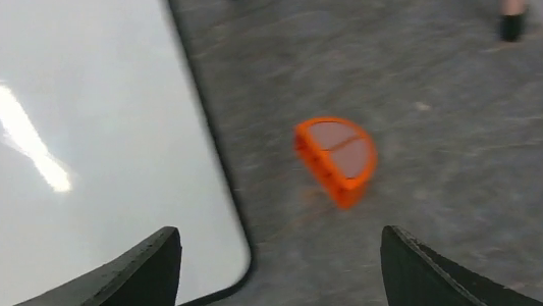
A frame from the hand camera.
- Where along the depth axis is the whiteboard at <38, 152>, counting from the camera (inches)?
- It's about 8.5 inches away.
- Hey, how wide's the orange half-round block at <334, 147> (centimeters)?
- Somewhere near 6.3 centimeters.
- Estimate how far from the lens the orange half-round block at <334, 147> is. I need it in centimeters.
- 30.5 centimeters.
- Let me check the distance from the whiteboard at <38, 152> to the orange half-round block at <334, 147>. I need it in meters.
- I get 0.180 meters.
